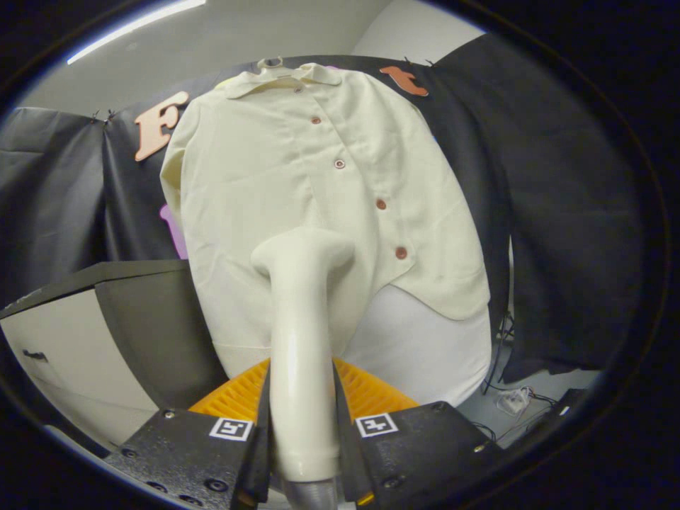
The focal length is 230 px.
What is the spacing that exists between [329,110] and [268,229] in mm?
249

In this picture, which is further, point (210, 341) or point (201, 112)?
point (201, 112)

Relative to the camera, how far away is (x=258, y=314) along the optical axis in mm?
243

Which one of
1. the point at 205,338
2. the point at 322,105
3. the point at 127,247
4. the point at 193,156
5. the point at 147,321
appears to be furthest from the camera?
the point at 127,247

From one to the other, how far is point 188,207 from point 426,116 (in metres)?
0.93

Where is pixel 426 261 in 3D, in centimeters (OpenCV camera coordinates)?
(11.5, 0.9, 29.6)

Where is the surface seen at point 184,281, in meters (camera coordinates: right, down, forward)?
(-0.182, 0.035, 0.228)

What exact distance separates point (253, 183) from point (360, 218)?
0.14m

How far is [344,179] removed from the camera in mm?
289

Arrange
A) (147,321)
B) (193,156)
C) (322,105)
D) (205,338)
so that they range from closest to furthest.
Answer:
(147,321) < (205,338) < (193,156) < (322,105)

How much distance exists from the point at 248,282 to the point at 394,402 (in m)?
0.21

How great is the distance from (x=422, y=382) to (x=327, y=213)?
0.29 meters

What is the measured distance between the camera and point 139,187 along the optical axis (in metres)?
0.54

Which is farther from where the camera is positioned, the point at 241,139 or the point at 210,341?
the point at 241,139

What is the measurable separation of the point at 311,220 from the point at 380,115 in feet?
0.82

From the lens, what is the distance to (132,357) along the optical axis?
0.10 metres

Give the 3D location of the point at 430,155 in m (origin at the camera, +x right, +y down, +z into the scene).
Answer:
(0.149, -0.180, 0.319)

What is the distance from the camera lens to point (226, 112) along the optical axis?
0.901 feet

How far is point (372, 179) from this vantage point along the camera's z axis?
30.0 cm

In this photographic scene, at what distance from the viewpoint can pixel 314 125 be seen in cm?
29.4

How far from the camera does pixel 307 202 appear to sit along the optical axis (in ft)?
0.91

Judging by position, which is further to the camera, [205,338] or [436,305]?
[436,305]

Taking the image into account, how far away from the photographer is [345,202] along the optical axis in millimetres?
284
